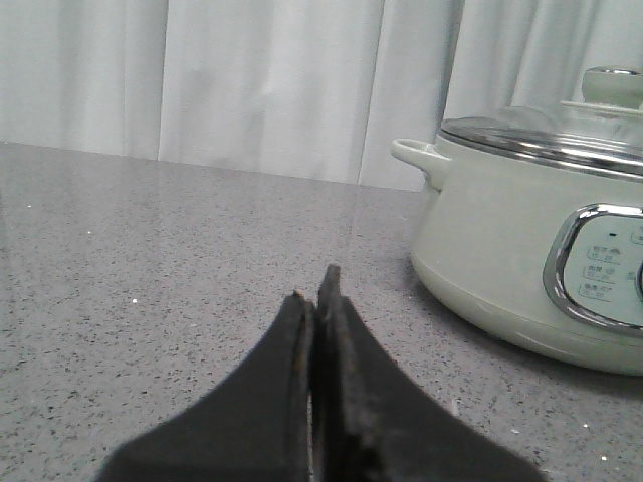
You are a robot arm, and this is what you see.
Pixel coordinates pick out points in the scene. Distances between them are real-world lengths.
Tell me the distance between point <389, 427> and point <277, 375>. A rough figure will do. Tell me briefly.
The estimated distance from point <277, 375> to point <389, 427> is 2 centimeters.
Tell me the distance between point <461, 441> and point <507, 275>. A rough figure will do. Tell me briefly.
The estimated distance from point <507, 275> to point <461, 441> is 27 centimeters.
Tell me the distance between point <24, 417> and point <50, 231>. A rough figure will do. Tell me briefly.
The estimated distance from point <50, 231> to point <24, 417> is 26 centimeters.
